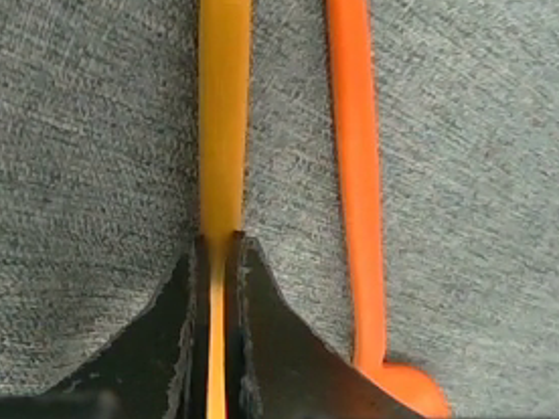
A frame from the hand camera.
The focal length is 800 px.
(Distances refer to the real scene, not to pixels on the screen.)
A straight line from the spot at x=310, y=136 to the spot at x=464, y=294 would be 8.2cm long.
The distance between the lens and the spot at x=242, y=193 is 14.6cm.
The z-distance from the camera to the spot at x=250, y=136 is 14.9cm.
